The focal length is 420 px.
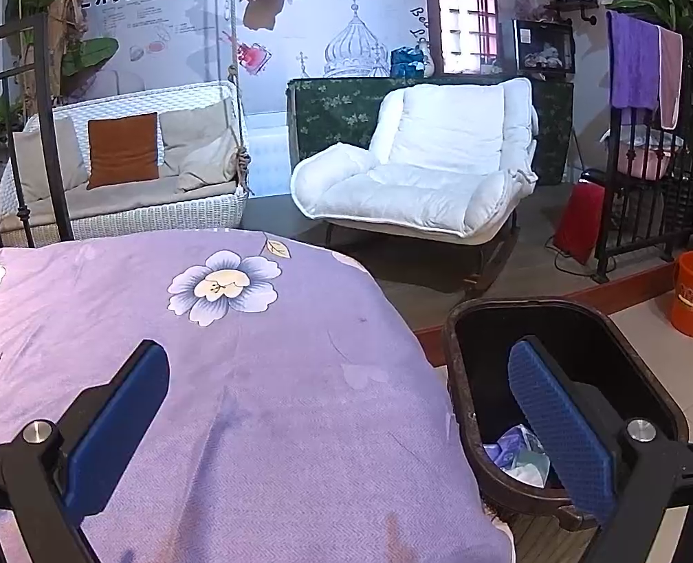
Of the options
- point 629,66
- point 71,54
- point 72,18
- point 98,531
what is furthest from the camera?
point 71,54

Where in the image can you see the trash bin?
[469, 386]

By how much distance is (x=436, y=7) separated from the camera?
237.3 cm

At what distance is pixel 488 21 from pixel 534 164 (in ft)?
3.554

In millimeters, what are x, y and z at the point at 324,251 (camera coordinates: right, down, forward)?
(-29, -40, 561)

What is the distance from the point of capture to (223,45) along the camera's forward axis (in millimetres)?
2291

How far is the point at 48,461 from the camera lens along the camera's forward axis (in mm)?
59

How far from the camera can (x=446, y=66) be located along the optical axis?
2.540 m

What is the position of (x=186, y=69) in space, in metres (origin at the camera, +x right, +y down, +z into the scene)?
(-1.021, -1.320, 2.302)

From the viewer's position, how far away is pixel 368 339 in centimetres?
37.5

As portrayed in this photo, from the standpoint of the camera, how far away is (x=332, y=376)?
0.330 m

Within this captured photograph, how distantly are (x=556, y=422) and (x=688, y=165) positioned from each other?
2135mm

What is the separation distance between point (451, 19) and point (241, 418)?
2947 mm

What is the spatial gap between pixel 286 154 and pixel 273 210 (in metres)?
0.503

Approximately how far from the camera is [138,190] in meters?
1.577

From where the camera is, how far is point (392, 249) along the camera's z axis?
1.748 metres

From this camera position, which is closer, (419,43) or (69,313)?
(69,313)

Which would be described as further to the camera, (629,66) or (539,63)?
(539,63)
